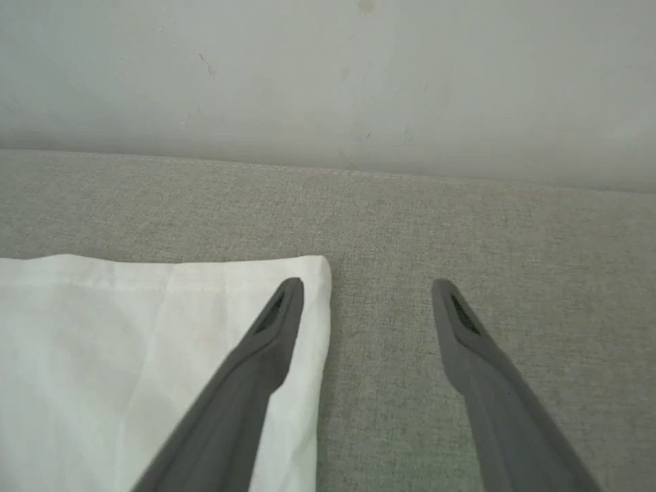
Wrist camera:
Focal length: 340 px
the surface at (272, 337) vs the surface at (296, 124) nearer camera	surface at (272, 337)
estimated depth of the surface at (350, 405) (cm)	14
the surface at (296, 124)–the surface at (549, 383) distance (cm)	25
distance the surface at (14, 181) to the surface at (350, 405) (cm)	27
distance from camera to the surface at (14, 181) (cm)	25
